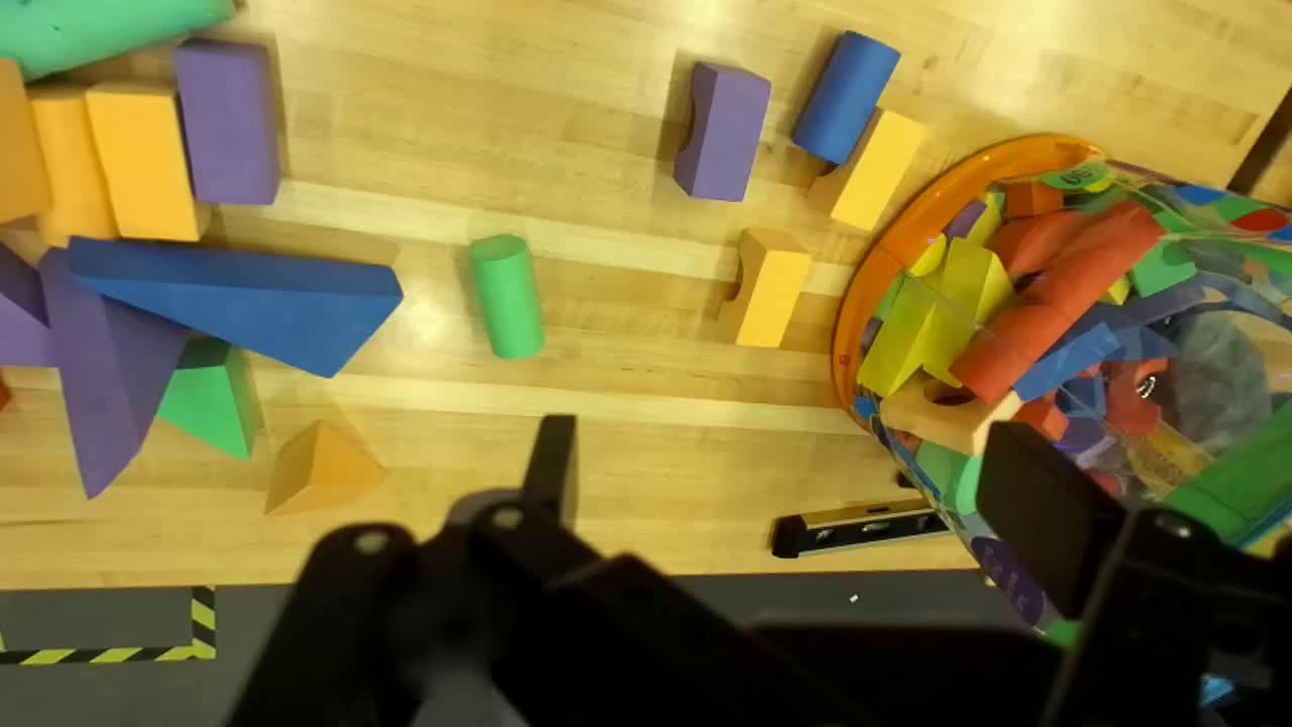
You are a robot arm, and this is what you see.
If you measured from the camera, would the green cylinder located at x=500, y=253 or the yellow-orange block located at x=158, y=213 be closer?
the yellow-orange block
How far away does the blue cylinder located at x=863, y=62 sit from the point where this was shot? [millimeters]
455 millimetres
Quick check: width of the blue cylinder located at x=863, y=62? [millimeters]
40 millimetres
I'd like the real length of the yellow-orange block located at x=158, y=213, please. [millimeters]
78 millimetres
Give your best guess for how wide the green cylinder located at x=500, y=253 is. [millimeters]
36 millimetres
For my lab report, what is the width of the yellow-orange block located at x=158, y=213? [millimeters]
39 millimetres
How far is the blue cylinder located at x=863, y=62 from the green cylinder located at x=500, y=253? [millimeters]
253 millimetres
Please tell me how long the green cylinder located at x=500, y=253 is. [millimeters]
81 millimetres
